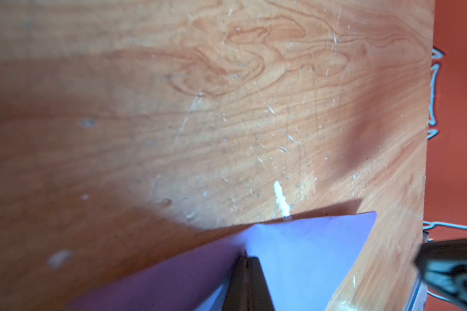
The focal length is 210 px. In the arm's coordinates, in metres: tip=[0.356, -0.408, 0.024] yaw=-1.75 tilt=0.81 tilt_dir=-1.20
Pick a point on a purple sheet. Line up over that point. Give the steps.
Purple sheet: at (306, 252)
Where the gripper would land: (242, 265)
Gap right in the picture ≈ 0.053 m
Gap up in the picture ≈ -0.013 m (as if seen from straight overhead; perspective puts the point's pixel above the landing spot)
Picture right, in the arm's axes = (cos(yaw), sin(yaw)) = (cos(-1.75), sin(-1.75)) = (-0.178, -0.984)
Picture up, in the arm's axes = (-sin(yaw), cos(yaw)) = (0.984, -0.178)
Move = gap right * picture right + gap up * picture up = 0.053 * (-0.178, -0.984) + (-0.013) * (0.984, -0.178) = (-0.022, -0.050) m
New position = tip + move = (0.356, -0.408) + (-0.022, -0.050) = (0.334, -0.458) m
Length of the move = sqrt((-0.022)^2 + (-0.050)^2) = 0.055 m
Lined up to begin with (within 0.02 m)? 0.055 >= 0.02, so no
